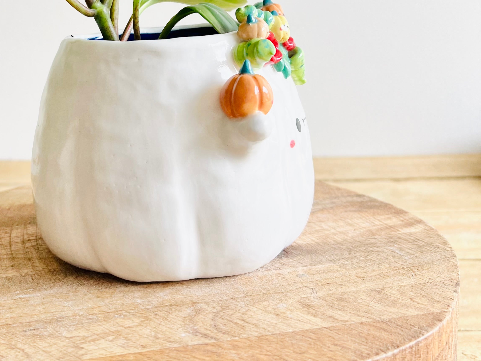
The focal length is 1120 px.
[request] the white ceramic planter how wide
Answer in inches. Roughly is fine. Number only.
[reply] 5
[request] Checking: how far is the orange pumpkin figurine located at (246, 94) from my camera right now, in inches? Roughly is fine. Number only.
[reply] 18
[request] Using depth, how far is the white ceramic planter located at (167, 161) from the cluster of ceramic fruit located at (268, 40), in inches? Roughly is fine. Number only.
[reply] 3
